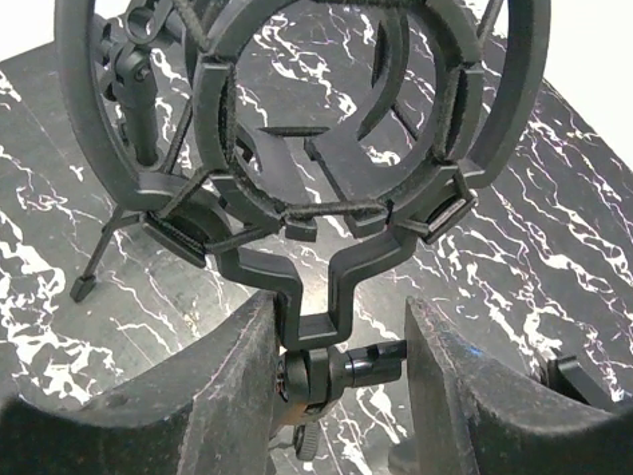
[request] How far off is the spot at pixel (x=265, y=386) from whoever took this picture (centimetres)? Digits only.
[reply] 11.3
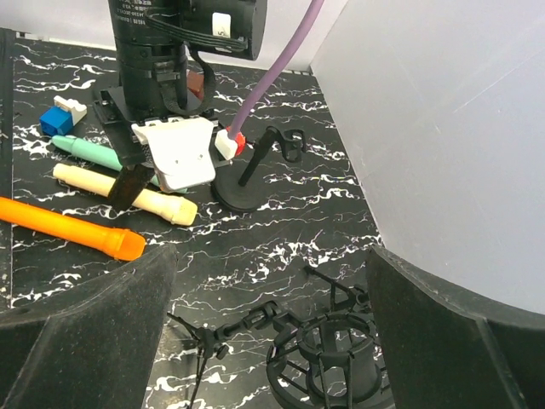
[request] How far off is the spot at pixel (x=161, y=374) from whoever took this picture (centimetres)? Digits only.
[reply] 48.6
